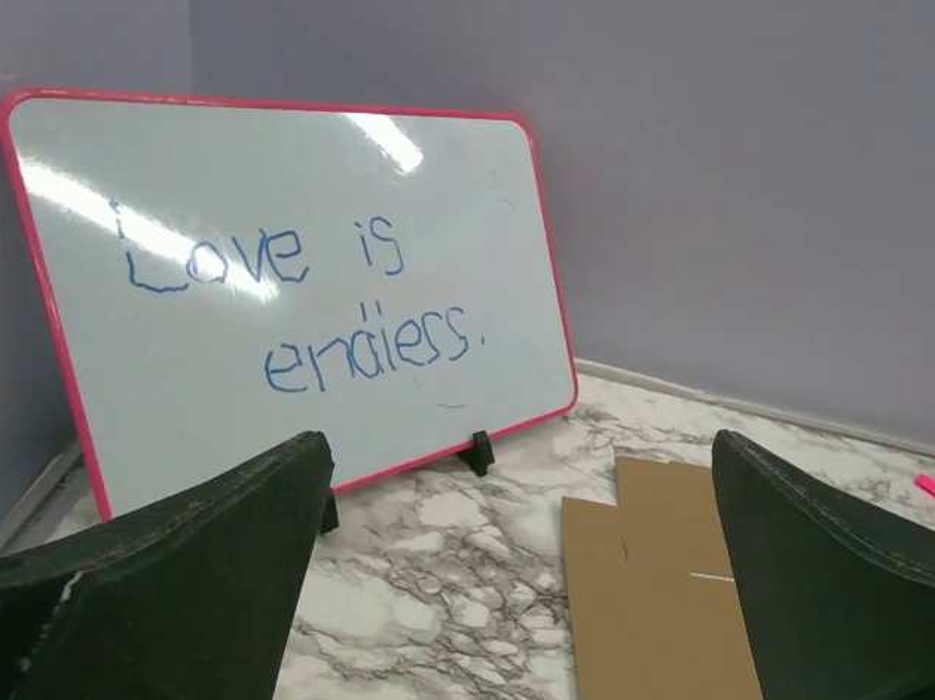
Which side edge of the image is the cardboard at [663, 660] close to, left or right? right
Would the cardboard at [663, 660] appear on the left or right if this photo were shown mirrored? left
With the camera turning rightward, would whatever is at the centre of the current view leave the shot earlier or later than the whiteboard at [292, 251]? later
